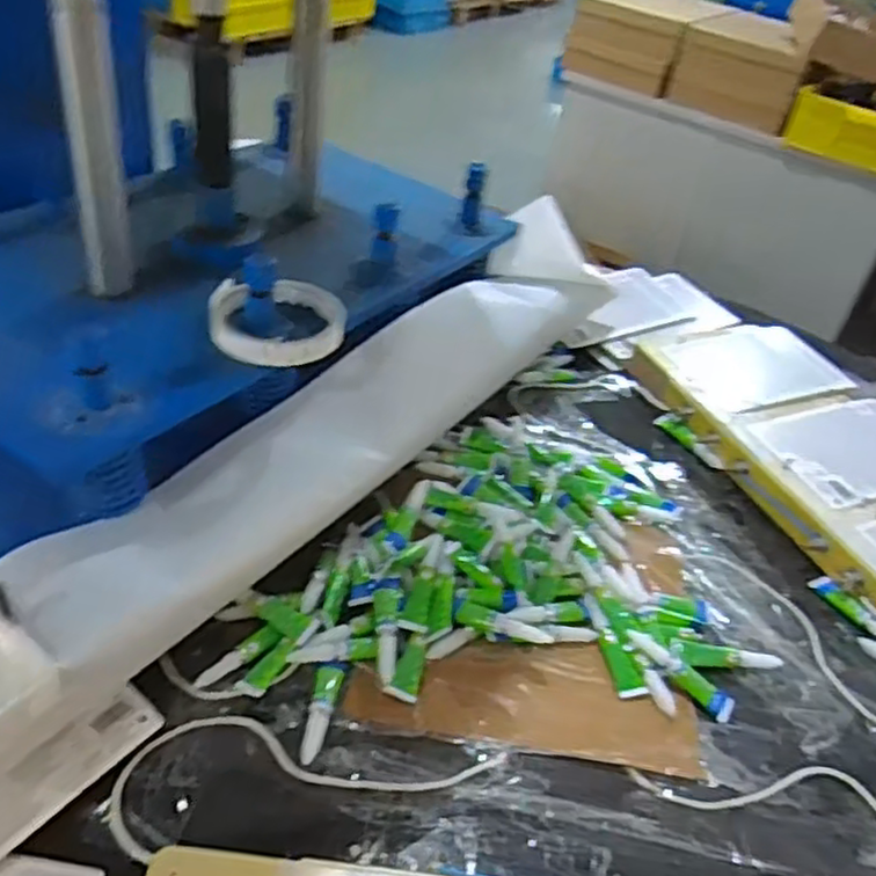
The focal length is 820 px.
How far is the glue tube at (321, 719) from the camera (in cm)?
51.2
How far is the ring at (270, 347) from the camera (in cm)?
58.2
